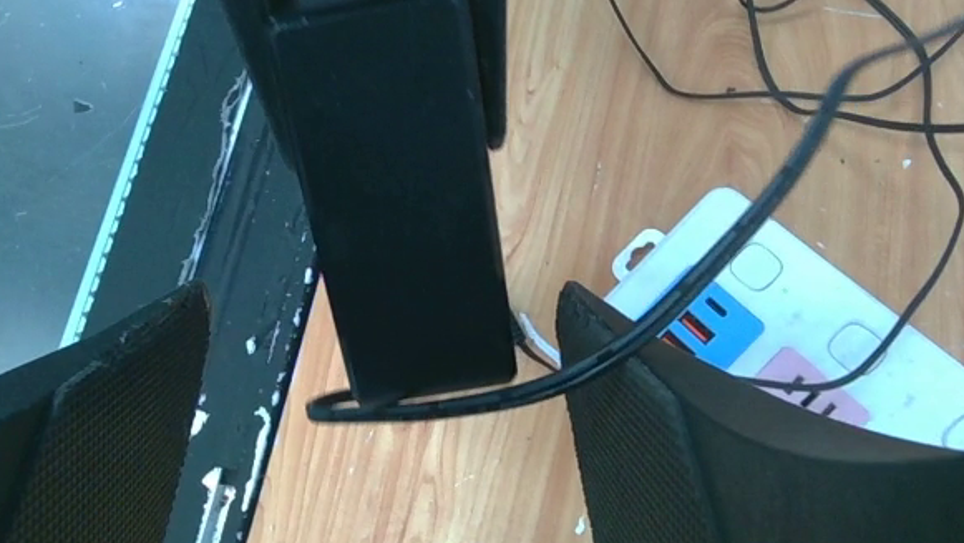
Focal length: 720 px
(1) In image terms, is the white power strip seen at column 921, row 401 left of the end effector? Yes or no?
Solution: no
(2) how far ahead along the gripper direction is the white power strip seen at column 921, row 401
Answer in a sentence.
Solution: In the pointing direction, the distance still to close between the jaws and the white power strip seen at column 921, row 401 is 2.1 cm.
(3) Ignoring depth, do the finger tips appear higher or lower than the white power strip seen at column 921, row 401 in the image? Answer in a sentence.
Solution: In the image, the finger tips appear higher than the white power strip seen at column 921, row 401.
